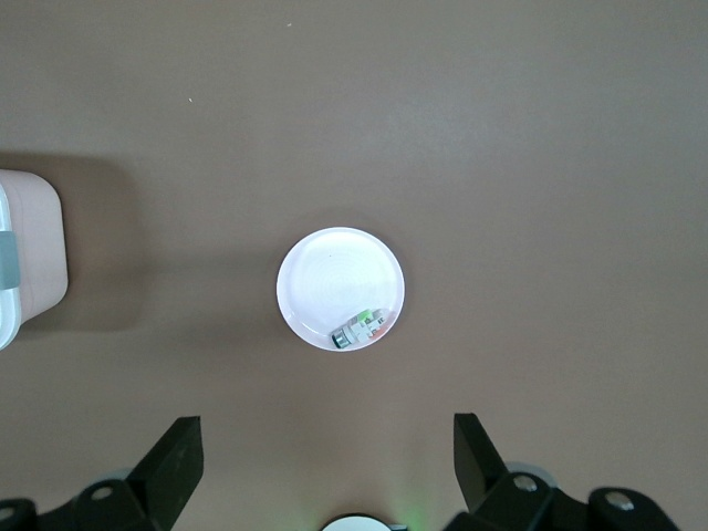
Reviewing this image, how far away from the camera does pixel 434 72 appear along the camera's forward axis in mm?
577

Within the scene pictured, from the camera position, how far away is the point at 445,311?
64.3 centimetres

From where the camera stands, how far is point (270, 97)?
1.915 ft

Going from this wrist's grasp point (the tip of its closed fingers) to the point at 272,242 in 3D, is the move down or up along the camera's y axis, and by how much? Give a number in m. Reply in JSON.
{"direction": "up", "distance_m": 0.095}

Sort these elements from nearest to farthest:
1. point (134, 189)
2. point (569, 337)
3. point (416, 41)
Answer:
1. point (416, 41)
2. point (134, 189)
3. point (569, 337)

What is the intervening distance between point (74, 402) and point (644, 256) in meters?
0.902

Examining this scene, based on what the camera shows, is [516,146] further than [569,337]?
No

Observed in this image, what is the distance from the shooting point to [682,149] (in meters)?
0.596

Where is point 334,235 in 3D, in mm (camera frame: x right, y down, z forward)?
(-31, -46, 615)

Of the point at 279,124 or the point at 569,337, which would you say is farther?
the point at 569,337

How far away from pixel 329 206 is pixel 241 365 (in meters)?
0.280

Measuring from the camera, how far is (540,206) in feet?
2.009

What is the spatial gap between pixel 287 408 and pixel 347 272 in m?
0.240

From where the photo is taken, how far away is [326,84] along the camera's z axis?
58.0 cm

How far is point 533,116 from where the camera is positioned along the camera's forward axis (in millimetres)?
589

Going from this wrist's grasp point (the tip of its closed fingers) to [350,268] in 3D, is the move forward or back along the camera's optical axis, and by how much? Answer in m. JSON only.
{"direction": "forward", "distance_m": 0.463}

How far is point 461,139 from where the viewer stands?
595mm

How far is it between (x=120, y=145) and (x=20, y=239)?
0.180 m

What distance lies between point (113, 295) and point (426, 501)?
23.49 inches

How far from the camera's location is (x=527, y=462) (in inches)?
27.28

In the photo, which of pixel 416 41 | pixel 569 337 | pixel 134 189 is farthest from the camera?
pixel 569 337

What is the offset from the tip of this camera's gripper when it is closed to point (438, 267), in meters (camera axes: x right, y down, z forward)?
(0.131, -0.060, 0.465)

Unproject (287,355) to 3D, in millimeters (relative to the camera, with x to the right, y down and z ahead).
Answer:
(-106, 135, 656)

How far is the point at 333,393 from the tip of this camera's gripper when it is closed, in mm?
523

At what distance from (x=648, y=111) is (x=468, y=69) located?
25.9cm

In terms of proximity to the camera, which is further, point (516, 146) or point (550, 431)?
point (550, 431)

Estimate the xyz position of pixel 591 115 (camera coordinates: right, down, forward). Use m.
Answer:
(0.325, -0.210, 0.588)
